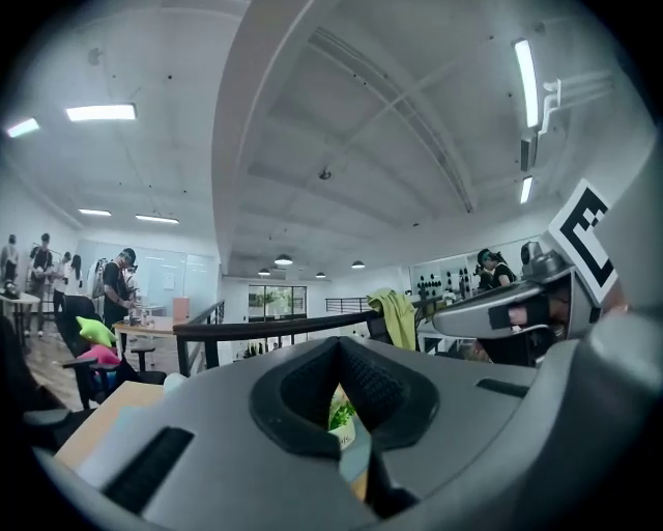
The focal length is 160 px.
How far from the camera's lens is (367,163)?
2.694m

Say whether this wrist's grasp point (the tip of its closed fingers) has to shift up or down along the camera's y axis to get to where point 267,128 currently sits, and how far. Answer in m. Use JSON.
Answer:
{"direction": "up", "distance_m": 2.096}

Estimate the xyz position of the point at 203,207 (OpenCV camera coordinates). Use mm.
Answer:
(-3549, -1486, 3417)

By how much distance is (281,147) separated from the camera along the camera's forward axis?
2.251 metres

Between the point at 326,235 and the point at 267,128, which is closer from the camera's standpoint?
the point at 267,128

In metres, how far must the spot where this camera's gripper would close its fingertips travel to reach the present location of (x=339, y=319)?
0.994

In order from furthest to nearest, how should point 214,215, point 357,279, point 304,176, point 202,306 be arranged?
point 357,279
point 202,306
point 304,176
point 214,215

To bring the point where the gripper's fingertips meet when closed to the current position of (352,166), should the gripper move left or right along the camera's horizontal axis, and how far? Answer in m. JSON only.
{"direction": "right", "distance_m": 0.358}

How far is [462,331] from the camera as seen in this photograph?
0.096 meters

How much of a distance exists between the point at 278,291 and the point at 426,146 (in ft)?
23.233

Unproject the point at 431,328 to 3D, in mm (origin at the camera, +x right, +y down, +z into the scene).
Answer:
(989, 669, 1374)

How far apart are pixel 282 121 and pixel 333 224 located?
3.588 metres

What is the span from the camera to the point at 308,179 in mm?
3112

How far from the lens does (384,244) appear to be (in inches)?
244.36

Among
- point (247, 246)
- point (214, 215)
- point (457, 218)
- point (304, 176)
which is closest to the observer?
point (214, 215)

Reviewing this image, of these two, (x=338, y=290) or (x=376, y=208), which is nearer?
(x=376, y=208)

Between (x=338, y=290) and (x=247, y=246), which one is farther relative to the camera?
(x=338, y=290)

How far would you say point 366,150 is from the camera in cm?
239.2

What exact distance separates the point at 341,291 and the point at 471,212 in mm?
6127

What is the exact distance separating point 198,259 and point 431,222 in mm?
7709

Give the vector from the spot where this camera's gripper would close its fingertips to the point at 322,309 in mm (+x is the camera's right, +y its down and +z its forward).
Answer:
(-562, 2267, 7389)

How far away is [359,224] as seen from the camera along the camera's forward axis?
17.287ft

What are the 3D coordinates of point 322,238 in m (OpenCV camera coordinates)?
(-0.428, -0.931, 5.894)

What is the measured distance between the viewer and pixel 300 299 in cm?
734.6

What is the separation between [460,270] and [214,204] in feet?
25.263

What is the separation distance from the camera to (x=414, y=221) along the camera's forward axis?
513.2cm

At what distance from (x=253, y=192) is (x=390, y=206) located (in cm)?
365.4
